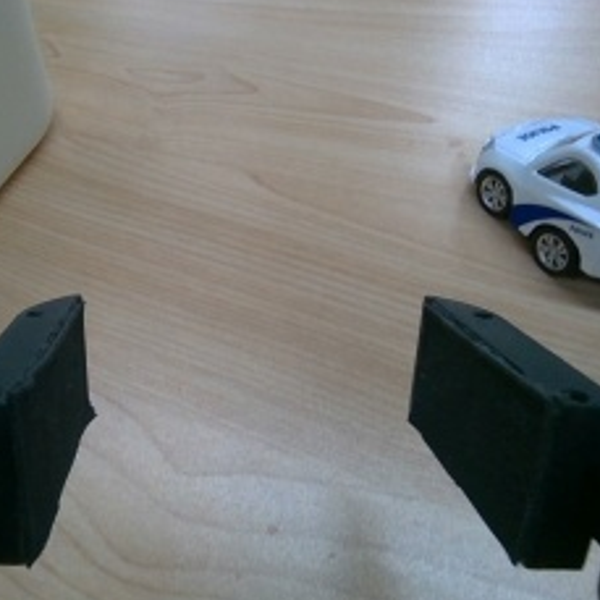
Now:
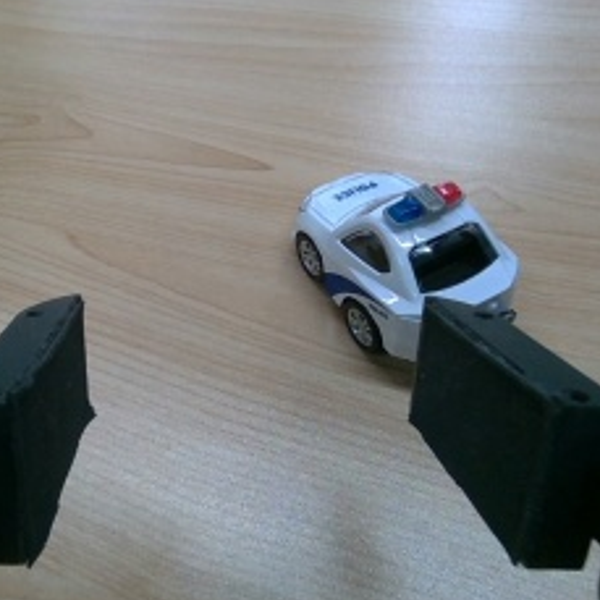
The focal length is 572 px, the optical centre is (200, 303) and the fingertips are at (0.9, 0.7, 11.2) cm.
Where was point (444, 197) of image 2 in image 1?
out of view
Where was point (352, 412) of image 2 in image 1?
[546, 327]
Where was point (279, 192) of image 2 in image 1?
[446, 141]
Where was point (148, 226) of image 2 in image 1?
[325, 168]
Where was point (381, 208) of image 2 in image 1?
[584, 138]
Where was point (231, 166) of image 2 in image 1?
[396, 118]
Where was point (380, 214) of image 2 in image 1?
[587, 142]
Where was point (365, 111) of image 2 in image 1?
[517, 71]
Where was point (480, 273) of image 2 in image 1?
out of view
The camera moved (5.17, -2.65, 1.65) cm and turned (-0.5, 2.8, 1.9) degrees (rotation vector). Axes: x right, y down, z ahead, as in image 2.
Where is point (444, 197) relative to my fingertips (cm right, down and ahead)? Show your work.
In image 1: out of view, so can't triangulate
Depth by eye ≈ 13.9 cm
Right of the camera = (x − centre x) × depth ÷ focal length = (444 − 200) × 13.9 ÷ 572 = 5.9 cm
Down from the camera = (y − centre y) × depth ÷ focal length = (197 − 303) × 13.9 ÷ 572 = -2.6 cm
Offset = (right, down, depth) − fingertips = (5.9, -2.6, 13.9) − (0.9, 0.7, 11.2) = (5.0, -3.3, 2.7) cm
Between the fingers? no
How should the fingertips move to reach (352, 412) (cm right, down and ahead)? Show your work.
In image 1: (546, 327)
Lens distortion: small
Corrected for the turn = (546, 327) rotated by (0.5, -2.8, -1.9) degrees = (509, 311)
Parallax in x = 509 − 352 = 157 px
Pixels from centre = 509 − 200 = 309 px
Depth = (focal length × move right − pixels from centre × move ahead) ÷ parallax = (572 × 5.17 − 309 × 1.65) ÷ 157 = (2957.24 − 509.85) ÷ 157 = 2447.39 ÷ 157 = 15.6 cm
Right of the camera = (x − centre x) × depth ÷ focal length = (352 − 200) × 15.6 ÷ 572 = 4.1 cm
Down from the camera = (y − centre y) × depth ÷ focal length = (412 − 303) × 15.6 ÷ 572 = 3.0 cm
Offset = (right, down, depth) − fingertips = (4.1, 3.0, 15.6) − (0.9, 0.7, 11.2) = (3.2, 2.3, 4.4) cm
Between the fingers? no
